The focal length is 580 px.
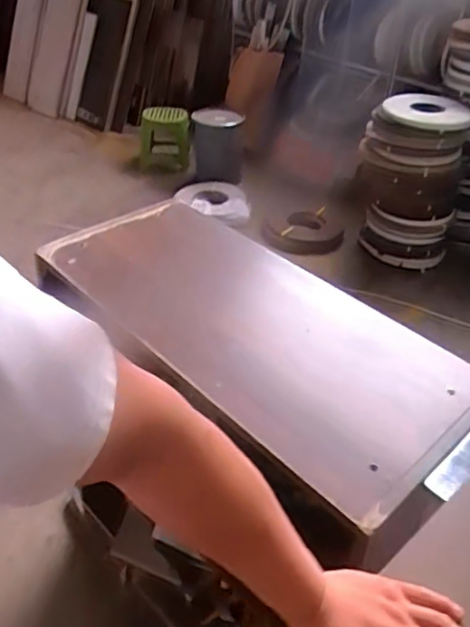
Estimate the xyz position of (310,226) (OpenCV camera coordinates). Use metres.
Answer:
(0.360, -0.415, 2.730)

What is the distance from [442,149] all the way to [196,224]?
151.0 centimetres

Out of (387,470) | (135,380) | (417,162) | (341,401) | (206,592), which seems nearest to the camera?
(135,380)

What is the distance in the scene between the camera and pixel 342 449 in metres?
0.773

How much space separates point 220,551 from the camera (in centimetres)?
50.4

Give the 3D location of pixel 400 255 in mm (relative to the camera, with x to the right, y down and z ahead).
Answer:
(754, -262, 2589)

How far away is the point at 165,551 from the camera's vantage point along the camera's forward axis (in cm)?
145.8

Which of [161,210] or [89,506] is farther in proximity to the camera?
[89,506]

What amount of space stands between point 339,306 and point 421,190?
5.458 ft

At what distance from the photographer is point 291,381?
0.884m

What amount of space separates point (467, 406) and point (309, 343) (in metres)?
0.251

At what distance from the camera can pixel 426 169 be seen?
2.399 m

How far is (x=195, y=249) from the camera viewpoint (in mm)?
1174

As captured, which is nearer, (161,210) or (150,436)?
(150,436)

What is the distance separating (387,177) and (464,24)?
671 mm

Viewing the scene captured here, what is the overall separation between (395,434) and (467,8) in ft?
6.604

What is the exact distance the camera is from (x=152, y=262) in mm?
1126

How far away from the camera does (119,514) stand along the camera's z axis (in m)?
1.488

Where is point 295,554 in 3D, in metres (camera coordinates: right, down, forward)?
(0.052, 0.203, 0.506)

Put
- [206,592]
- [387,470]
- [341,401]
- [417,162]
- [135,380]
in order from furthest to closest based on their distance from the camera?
[417,162], [206,592], [341,401], [387,470], [135,380]

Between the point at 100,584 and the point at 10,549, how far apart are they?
0.784 ft

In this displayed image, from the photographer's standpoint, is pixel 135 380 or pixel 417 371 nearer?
pixel 135 380

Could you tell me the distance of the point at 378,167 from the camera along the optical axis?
2543 millimetres
